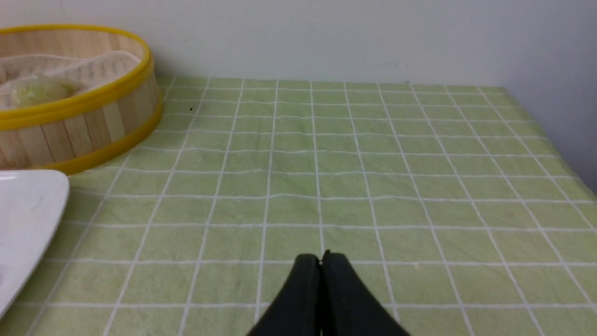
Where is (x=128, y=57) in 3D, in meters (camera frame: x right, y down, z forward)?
(-0.207, -0.139, 0.514)

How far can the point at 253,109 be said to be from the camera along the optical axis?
522mm

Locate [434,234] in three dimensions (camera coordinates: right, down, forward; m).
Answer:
(0.111, 0.051, 0.348)

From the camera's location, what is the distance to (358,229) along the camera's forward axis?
347 mm

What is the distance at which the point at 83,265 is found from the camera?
303 millimetres

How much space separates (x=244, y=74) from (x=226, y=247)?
33.9 cm

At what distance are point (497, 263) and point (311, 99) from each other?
1.032 ft

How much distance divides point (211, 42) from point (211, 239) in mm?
334

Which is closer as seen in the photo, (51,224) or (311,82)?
(51,224)

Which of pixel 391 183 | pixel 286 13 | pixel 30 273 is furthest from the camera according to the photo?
pixel 286 13

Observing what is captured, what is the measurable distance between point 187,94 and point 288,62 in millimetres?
146

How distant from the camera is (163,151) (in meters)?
0.431

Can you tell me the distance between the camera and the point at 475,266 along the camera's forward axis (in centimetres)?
11.0

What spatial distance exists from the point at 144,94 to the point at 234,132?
0.332ft

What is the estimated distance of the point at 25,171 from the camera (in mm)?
352

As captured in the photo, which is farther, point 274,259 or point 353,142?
point 353,142

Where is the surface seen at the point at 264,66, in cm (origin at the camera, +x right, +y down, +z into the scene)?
(-4.8, -14.8, 59.3)

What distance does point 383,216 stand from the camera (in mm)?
362

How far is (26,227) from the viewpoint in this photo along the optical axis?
325 millimetres

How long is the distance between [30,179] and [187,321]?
0.192 metres

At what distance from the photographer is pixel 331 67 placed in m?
0.595

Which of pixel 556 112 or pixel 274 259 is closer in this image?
pixel 274 259

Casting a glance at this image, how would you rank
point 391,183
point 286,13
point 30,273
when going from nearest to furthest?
1. point 30,273
2. point 391,183
3. point 286,13
